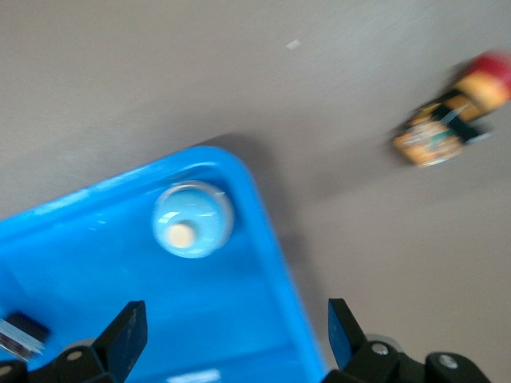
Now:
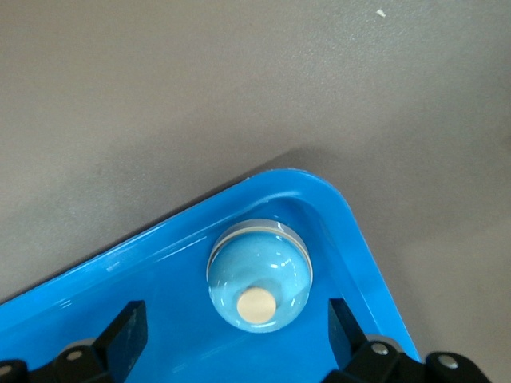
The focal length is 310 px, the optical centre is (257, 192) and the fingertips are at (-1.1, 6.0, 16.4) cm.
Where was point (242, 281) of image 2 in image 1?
[175, 220]
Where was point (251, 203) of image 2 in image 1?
[185, 167]
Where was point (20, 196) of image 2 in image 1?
[32, 142]
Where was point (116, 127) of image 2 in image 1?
[103, 102]
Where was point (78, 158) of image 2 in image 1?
[75, 120]
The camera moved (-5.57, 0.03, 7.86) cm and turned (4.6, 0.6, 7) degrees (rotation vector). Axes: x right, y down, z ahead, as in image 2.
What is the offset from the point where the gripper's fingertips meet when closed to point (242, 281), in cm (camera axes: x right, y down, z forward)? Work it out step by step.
Same point in image 1: (175, 220)
Lens distortion: small
With the camera's turn undone = (175, 220) rotated by (-4.6, -0.6, -7) degrees = (176, 256)
Disparity in x = 176 - 242 = -66 px
Pixels from centre = 176 - 257 = -81 px
Depth = (focal length * move right - pixels from centre * move ahead) / disparity = (310 * (-5.57) - (-81) * 7.86) / (-66) = (-1726.7 - (-636.66)) / (-66) = -1090.04 / (-66) = 16.5 cm
Right of the camera = (x - centre x) * depth / focal length = (242 - 257) * 16.5 / 310 = -0.8 cm
Down from the camera = (y - centre y) * depth / focal length = (281 - 192) * 16.5 / 310 = 4.7 cm
Offset = (right, down, depth) - fingertips = (-0.8, 4.7, 16.5) - (-1.1, 6.0, 16.4) = (0.3, -1.3, 0.1) cm
Would the fingertips close on that exact spot? maybe
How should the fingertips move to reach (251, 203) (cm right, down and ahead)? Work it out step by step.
Same point in image 1: (185, 167)
Lens distortion: small
With the camera's turn undone = (185, 167) rotated by (-4.6, -0.6, -7) degrees = (181, 201)
Disparity in x = 181 - 251 = -70 px
Pixels from centre = 181 - 257 = -76 px
Depth = (focal length * move right - pixels from centre * move ahead) / disparity = (310 * (-5.57) - (-76) * 7.86) / (-70) = (-1726.7 - (-597.36)) / (-70) = -1129.34 / (-70) = 16.1 cm
Right of the camera = (x - centre x) * depth / focal length = (251 - 257) * 16.1 / 310 = -0.3 cm
Down from the camera = (y - centre y) * depth / focal length = (203 - 192) * 16.1 / 310 = 0.6 cm
Offset = (right, down, depth) - fingertips = (-0.3, 0.6, 16.1) - (-1.1, 6.0, 16.4) = (0.8, -5.4, -0.3) cm
Would the fingertips close on that exact spot? no
